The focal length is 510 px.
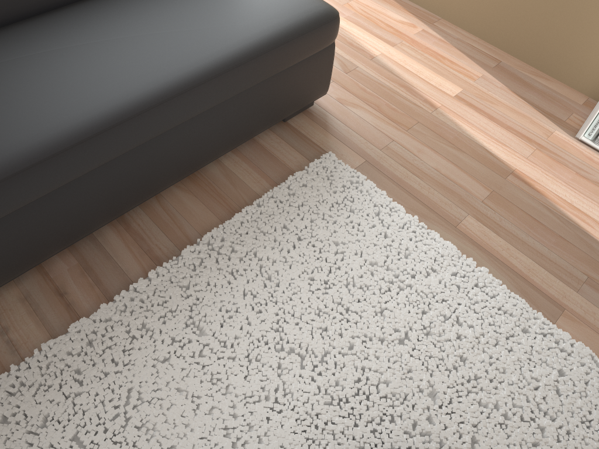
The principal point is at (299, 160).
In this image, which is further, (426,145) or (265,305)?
(426,145)

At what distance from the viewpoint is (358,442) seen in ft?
4.22

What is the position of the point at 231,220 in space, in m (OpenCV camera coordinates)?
(-0.23, 0.20, 1.71)

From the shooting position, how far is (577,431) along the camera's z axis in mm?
1338

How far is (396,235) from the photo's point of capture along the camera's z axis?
1717mm

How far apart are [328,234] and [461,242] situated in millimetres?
465

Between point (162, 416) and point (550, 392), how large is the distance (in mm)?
1033

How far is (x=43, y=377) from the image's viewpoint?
1.33 meters

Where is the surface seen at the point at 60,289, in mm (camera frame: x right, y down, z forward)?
(-710, 381, 1530)

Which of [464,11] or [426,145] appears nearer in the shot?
[426,145]

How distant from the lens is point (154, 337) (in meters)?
1.42

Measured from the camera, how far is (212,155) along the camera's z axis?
1811 mm

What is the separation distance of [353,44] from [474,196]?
1.00 metres

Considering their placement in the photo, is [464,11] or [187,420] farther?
[464,11]

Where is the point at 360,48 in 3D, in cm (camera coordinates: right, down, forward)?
(29, -54, 249)

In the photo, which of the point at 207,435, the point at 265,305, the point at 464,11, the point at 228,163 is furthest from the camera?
the point at 464,11

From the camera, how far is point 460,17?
266 cm

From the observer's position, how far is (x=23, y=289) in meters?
1.52

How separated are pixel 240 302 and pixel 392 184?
74cm

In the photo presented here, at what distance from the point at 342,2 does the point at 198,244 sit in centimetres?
168

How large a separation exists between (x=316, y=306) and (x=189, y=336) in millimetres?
370

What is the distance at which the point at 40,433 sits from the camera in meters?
1.24

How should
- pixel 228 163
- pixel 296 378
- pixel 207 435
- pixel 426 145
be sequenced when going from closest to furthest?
pixel 207 435, pixel 296 378, pixel 228 163, pixel 426 145
